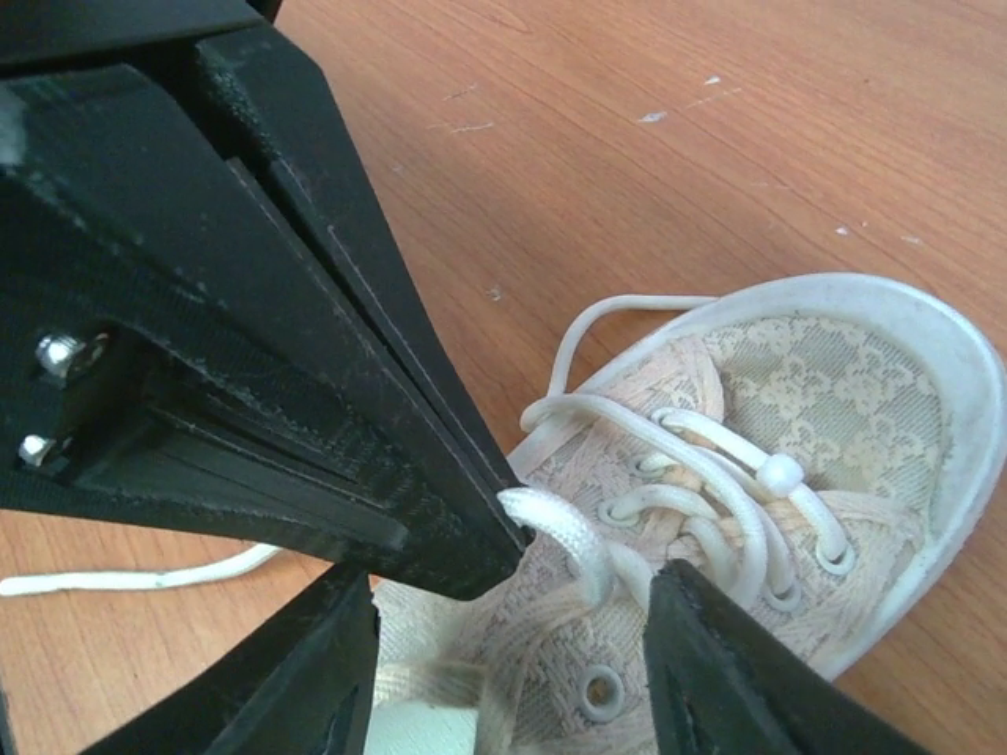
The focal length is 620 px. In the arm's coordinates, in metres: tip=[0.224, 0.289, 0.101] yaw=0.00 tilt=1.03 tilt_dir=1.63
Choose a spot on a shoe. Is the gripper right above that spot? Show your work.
Shoe: at (798, 439)
Spot straight below the gripper: (511, 594)
Gap right in the image ≈ 0.070 m
Gap up in the image ≈ 0.052 m
Image right, in the arm's axes = (cos(yaw), sin(yaw)) = (cos(0.00), sin(0.00)) = (1.000, 0.000)
Image up, in the arm's axes = (-sin(yaw), cos(yaw)) = (0.000, 1.000)
Move = gap right × image right + gap up × image up = 0.070 × (1.000, 0.000) + 0.052 × (0.000, 1.000) = (0.070, 0.052) m
Target = tip + move = (0.224, 0.289) + (0.070, 0.052) = (0.294, 0.341) m
Distance to move = √(0.070² + 0.052²) = 0.087 m
Lined up (within 0.02 m)? 0.087 ≥ 0.02, so no
